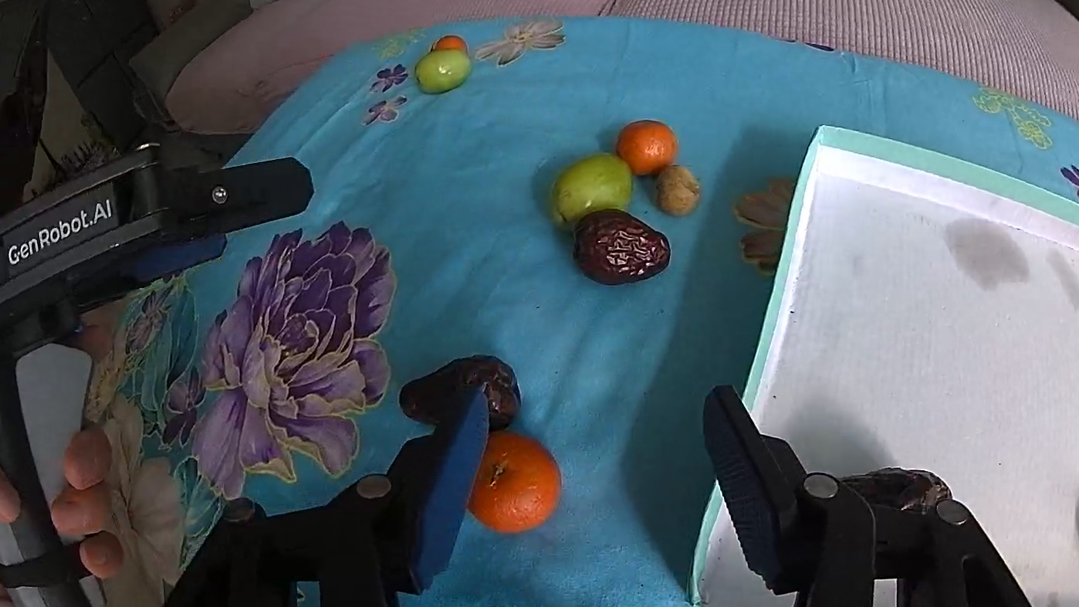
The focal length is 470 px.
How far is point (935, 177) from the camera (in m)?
0.20
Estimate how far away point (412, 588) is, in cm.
6.1
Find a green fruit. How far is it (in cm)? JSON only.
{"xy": [600, 180], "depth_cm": 23.4}
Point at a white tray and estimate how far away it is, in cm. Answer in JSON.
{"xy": [960, 323], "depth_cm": 17.2}
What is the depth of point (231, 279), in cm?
28.1
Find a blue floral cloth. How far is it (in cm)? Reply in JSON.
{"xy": [252, 375], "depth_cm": 22.7}
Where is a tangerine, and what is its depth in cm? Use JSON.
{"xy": [518, 483], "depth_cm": 15.4}
